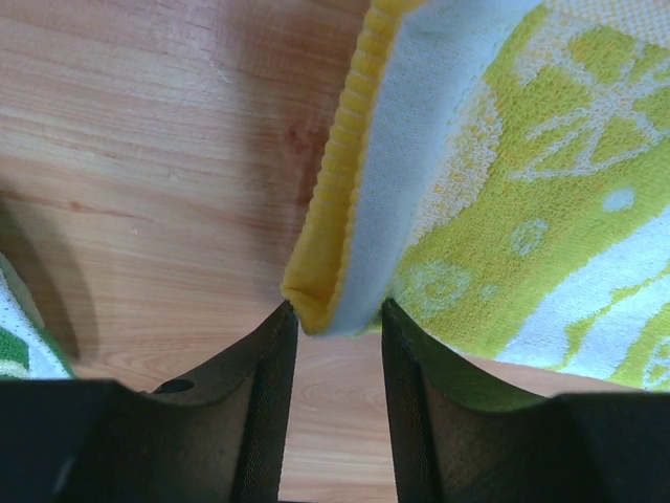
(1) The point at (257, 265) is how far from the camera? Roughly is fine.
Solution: 14 centimeters
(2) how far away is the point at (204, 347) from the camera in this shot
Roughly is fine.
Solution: 17 centimeters
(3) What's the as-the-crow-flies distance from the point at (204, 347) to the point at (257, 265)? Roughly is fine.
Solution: 5 centimeters
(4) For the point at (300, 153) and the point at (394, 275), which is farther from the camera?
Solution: the point at (394, 275)
